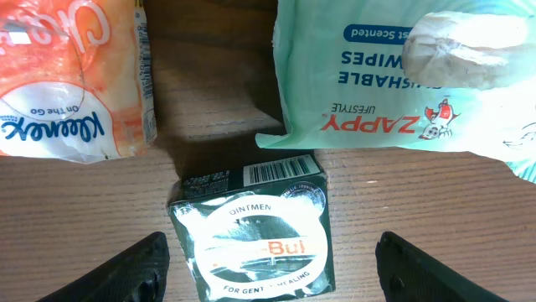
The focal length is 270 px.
the teal wipes pouch near (354, 105) fingertip range = 0.057m
